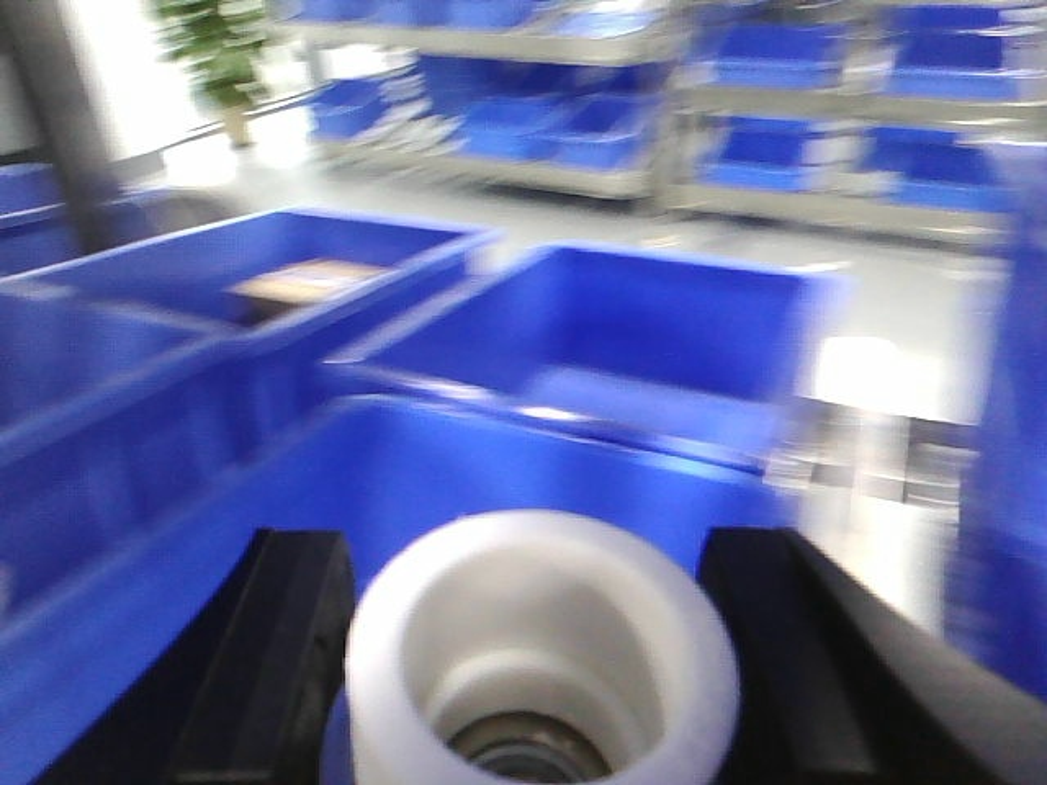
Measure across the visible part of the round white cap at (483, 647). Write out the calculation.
True span ≈ 4.6 cm
Edges: (347, 647), (732, 647)
Span in the image = 732 - 347 = 385 px
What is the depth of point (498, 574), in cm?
11.2
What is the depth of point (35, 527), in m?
0.552
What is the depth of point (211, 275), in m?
1.010
